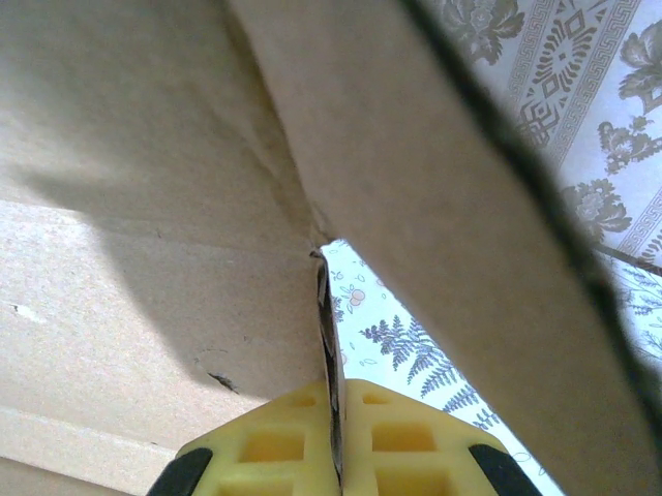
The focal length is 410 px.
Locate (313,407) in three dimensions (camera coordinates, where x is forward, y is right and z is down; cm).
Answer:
(7.7, -0.4, 3.0)

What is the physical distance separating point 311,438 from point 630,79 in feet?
1.161

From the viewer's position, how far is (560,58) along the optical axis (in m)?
0.314

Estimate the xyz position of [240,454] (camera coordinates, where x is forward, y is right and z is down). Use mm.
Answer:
(64, -15, 33)

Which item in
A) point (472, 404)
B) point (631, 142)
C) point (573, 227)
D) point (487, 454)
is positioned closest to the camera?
point (487, 454)

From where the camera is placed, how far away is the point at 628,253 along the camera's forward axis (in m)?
0.367

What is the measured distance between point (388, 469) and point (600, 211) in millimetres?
385

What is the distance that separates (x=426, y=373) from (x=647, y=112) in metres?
0.255

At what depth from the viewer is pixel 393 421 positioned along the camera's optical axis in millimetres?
73

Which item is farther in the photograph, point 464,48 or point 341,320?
point 464,48

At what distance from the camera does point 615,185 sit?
34.1 centimetres

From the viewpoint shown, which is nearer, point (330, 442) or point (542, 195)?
point (330, 442)

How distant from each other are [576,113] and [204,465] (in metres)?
0.375

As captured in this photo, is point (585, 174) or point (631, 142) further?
point (585, 174)

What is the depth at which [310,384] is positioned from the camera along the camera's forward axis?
87 mm

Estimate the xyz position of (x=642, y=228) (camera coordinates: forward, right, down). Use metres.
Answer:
(0.347, 0.269, -0.016)

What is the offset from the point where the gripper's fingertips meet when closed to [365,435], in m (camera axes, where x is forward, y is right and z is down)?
(-0.027, 0.004, -0.005)

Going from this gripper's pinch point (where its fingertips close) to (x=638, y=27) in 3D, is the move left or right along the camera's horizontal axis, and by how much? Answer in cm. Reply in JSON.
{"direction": "right", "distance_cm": 20.9}

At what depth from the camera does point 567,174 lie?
36.0cm

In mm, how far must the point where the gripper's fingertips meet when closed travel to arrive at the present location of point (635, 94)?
338

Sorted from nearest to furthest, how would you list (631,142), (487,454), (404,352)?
1. (487,454)
2. (404,352)
3. (631,142)

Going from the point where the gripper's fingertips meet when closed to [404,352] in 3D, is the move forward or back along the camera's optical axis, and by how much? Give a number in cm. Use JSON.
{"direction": "forward", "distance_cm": 20.1}

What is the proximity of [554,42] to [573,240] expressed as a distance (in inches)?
7.06

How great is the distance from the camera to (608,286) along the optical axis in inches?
13.51

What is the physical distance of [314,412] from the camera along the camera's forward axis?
75mm

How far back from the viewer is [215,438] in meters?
0.067

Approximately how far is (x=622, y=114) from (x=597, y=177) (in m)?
0.056
